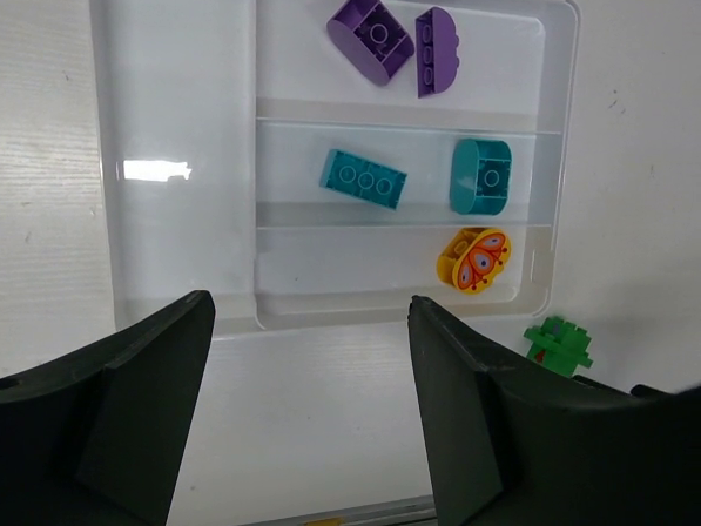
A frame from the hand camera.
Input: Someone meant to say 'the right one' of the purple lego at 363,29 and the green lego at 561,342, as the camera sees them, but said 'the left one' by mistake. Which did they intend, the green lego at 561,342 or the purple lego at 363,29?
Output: the green lego
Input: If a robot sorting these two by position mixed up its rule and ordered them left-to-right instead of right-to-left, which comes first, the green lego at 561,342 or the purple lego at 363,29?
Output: the purple lego
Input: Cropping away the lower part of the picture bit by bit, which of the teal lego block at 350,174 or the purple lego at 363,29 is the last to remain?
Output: the purple lego
